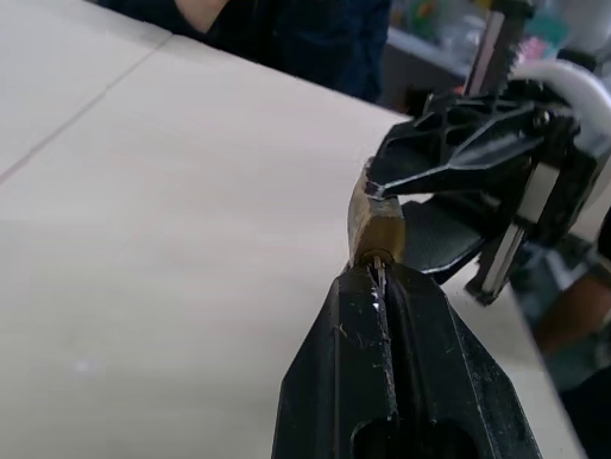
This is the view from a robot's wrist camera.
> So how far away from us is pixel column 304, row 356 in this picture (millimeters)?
About 69 mm
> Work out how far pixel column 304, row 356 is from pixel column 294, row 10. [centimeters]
About 65.9 cm
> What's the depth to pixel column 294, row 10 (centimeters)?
About 64.5 cm
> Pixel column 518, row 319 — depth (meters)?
About 0.340 m
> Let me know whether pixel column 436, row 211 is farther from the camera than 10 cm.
Yes
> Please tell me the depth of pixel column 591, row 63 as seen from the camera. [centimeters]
About 17.2 cm
